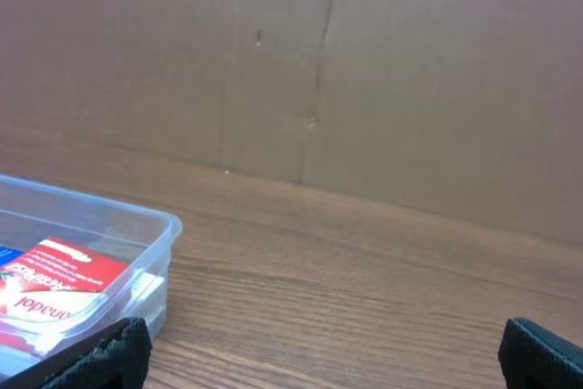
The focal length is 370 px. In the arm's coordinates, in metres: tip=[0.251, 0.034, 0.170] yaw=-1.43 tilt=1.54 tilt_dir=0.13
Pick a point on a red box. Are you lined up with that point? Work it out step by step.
Red box: pixel (50, 284)
Where the gripper would land, going straight down: below the picture
Error right in the picture ≈ -0.166 m
Error up in the picture ≈ 0.127 m
Picture right, in the arm's axes = (cos(yaw), sin(yaw)) = (cos(-1.43), sin(-1.43)) = (0.140, -0.990)
Picture up, in the arm's axes = (-sin(yaw), cos(yaw)) = (0.990, 0.140)
Move = error right × picture right + error up × picture up = -0.166 × (0.140, -0.990) + 0.127 × (0.990, 0.140) = (0.102, 0.182) m
Goal = tip + move = (0.251, 0.034) + (0.102, 0.182) = (0.353, 0.216) m
Distance to move = √(0.102² + 0.182²) = 0.209 m
Lined up (within 0.02 m)? 0.209 ≥ 0.02, so no
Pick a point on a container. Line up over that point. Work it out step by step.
Container: pixel (159, 246)
Where the gripper would land, going straight down: below the picture
Error right in the picture ≈ -0.102 m
Error up in the picture ≈ 0.151 m
Picture right, in the arm's axes = (cos(yaw), sin(yaw)) = (cos(-1.43), sin(-1.43)) = (0.140, -0.990)
Picture up, in the arm's axes = (-sin(yaw), cos(yaw)) = (0.990, 0.140)
Move = error right × picture right + error up × picture up = -0.102 × (0.140, -0.990) + 0.151 × (0.990, 0.140) = (0.135, 0.122) m
Goal = tip + move = (0.251, 0.034) + (0.135, 0.122) = (0.386, 0.156) m
Distance to move = √(0.135² + 0.122²) = 0.182 m
Lined up before moving (within 0.02 m)? 0.182 ≥ 0.02, so no
